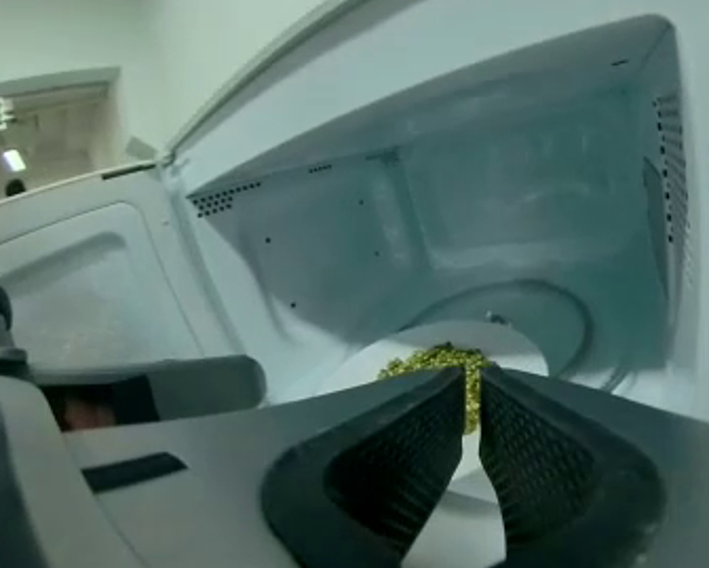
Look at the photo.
Question: Would the spot at pixel x=283, y=292 be farther from the viewpoint than the spot at pixel x=433, y=267? Reply YES or NO.
Answer: NO

Question: Who is nearer to the camera, the spot at pixel x=591, y=207 or the spot at pixel x=328, y=400?
Answer: the spot at pixel x=328, y=400

Question: Depth estimate for the spot at pixel x=697, y=292, please. I need it in cm. Round it.
Answer: 5 centimetres

Question: How much distance separates the camera from the spot at pixel x=435, y=72? I need it in cm. Round it.
Answer: 7 centimetres

Question: Distance between the spot at pixel x=657, y=30 and the spot at pixel x=433, y=267 please
I need it in cm. Round it.
Answer: 40 centimetres

